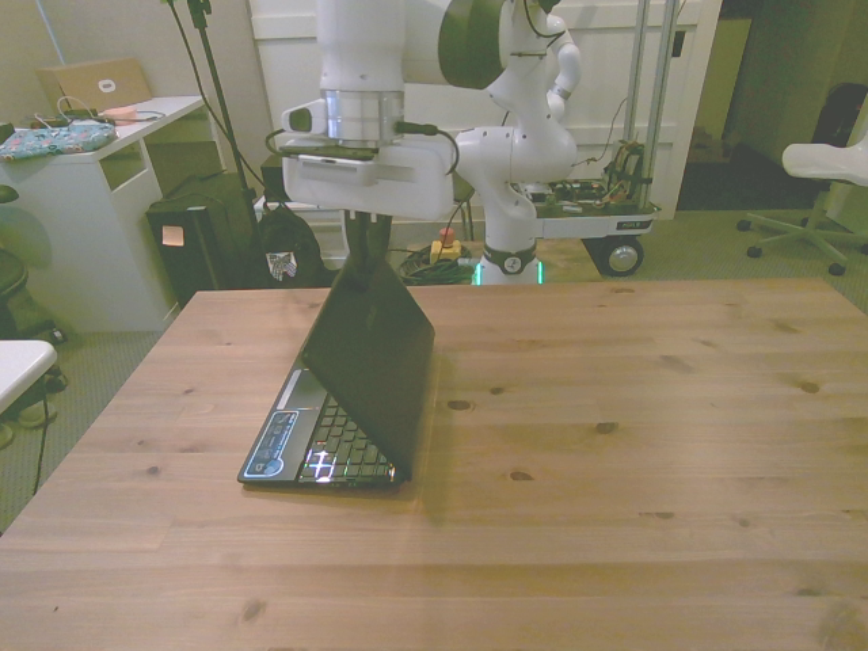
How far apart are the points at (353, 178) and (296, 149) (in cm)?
7.3
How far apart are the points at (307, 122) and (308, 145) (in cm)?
2.5
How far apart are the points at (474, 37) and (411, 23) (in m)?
0.069
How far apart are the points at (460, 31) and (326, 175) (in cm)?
20.1
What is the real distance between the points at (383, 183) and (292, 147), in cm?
11.2
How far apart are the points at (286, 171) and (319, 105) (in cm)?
9.6
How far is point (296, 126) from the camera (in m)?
0.560
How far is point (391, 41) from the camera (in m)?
0.502
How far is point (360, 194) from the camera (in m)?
0.580
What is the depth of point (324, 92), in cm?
52.6
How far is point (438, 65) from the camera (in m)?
0.556
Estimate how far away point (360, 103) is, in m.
0.514
